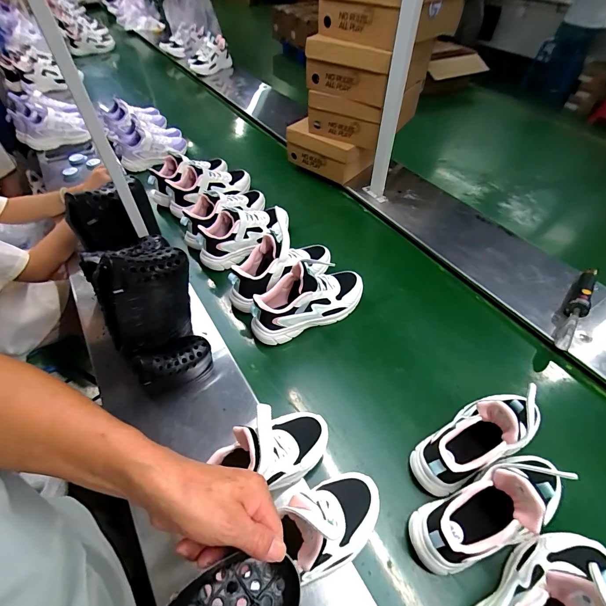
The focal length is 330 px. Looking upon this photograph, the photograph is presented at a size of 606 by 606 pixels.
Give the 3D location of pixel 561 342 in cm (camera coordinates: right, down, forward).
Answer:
(49.7, 7.7, 63.7)

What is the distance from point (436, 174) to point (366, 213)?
1.634m

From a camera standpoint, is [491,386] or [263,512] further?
[491,386]

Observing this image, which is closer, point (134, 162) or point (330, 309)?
point (330, 309)

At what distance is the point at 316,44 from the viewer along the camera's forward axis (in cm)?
83.7

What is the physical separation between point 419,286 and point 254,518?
26.20 inches

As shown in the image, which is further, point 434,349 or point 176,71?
point 176,71

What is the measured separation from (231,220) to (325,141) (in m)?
0.415

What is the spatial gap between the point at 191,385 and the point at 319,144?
2.581ft

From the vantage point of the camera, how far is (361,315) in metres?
0.747

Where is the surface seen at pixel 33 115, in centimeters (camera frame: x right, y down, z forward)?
(-94.4, -65.5, 115.8)

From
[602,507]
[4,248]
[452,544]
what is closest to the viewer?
[452,544]

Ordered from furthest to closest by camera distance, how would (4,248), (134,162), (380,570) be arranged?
(134,162), (4,248), (380,570)

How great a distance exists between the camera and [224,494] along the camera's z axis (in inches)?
10.86

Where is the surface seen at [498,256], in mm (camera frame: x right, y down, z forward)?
(501, -120, 850)

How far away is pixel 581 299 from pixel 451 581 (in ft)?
1.888

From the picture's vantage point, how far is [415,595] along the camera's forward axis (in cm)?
44.5

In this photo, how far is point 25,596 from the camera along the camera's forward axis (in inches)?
8.83

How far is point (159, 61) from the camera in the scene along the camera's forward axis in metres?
2.258

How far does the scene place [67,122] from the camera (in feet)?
3.984

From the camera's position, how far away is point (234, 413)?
0.582m

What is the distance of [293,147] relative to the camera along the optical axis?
42.64 inches

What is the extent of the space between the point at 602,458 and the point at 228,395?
65.6 cm
